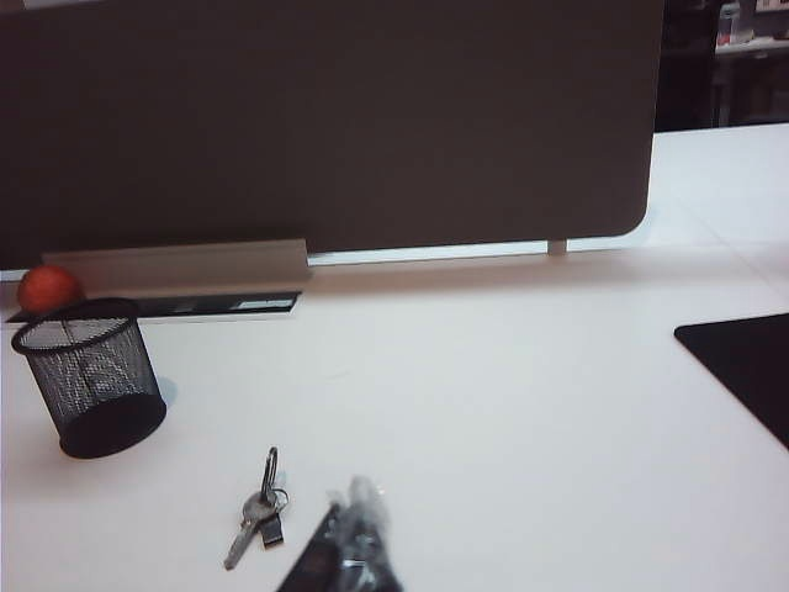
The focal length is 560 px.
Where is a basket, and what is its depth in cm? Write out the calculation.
Pixel: (93, 376)
Opposite edges: (64, 307), (131, 446)
Size in the image = √((131 - 64)² + (446 - 307)²) = 154 px
Real size ≈ 12.9 cm
Depth = focal length · real size / size in the image = 560 · 12.9 / 154 = 46.9 cm
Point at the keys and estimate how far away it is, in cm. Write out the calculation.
Pixel: (258, 506)
Opposite edges: (243, 505), (280, 519)
Size in the image = √((280 - 243)² + (519 - 505)²) = 40 px
Real size ≈ 2.7 cm
Depth = focal length · real size / size in the image = 560 · 2.7 / 40 = 37.8 cm
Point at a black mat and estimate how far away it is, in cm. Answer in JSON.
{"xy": [741, 363], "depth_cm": 46.9}
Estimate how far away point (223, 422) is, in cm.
46.9
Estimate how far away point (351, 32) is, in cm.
61.5
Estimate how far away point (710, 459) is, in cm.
37.7
